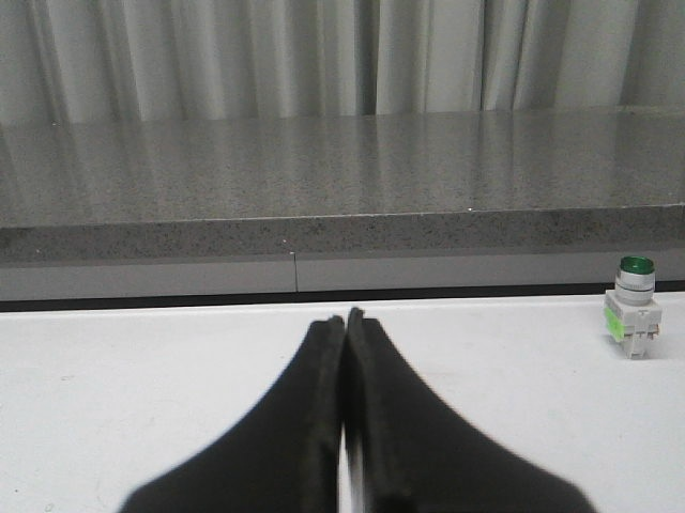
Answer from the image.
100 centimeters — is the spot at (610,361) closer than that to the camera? yes
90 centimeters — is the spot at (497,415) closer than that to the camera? yes
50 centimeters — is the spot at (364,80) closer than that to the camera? no
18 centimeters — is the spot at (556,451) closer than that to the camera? no
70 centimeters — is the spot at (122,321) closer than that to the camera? yes
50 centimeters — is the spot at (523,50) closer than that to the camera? no
